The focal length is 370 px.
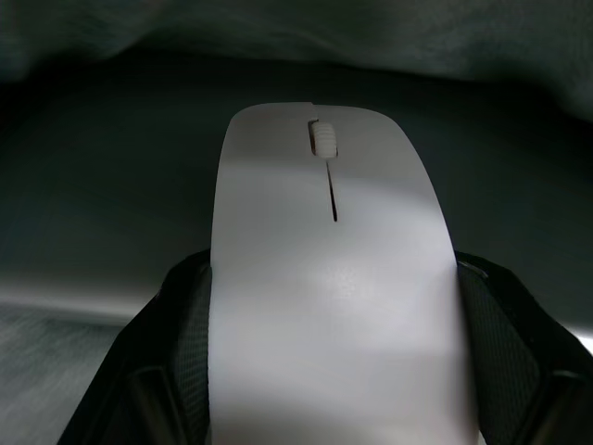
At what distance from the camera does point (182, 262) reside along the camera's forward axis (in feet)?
0.273

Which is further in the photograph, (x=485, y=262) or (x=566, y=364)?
(x=485, y=262)

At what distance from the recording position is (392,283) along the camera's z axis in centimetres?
7.9

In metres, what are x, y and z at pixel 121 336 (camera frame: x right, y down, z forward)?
(-0.032, 0.021, 0.065)

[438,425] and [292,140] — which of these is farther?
[292,140]

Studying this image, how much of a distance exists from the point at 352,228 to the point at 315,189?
0.014 meters

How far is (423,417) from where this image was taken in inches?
2.81

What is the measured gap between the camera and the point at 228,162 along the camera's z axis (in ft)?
0.318

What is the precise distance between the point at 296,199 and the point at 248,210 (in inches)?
0.46

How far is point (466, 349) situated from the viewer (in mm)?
76

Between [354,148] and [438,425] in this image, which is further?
[354,148]

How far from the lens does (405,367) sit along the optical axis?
74mm

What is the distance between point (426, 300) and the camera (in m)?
0.079

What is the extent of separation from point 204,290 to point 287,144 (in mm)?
47

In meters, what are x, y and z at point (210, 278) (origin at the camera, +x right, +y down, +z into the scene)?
(-0.019, 0.012, 0.079)

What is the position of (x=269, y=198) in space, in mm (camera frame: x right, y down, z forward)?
(-7, -5, 88)

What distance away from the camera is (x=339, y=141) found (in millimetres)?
102

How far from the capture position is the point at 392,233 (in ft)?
0.280

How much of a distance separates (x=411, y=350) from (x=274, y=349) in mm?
28
